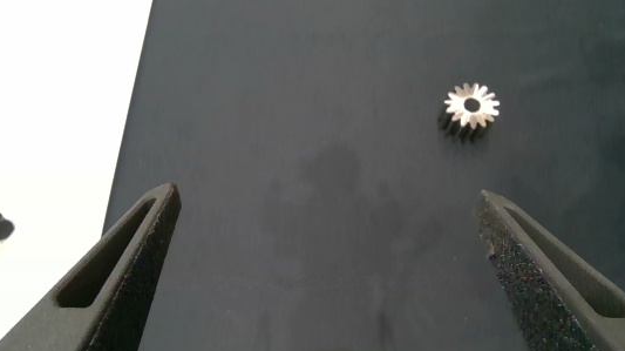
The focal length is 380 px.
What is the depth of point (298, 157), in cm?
40.3
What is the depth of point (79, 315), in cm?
7.4
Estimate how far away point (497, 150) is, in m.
0.38
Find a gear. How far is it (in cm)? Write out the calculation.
Position in the image: (466, 119)
Edges: (461, 137), (478, 85)
Span in pixels = sqrt((478 - 461)^2 + (137 - 85)^2) = 55 px
True span ≈ 5.3 cm
Depth = focal length * true span / span in pixels = 380 * 5.3 / 55 = 36.6 cm
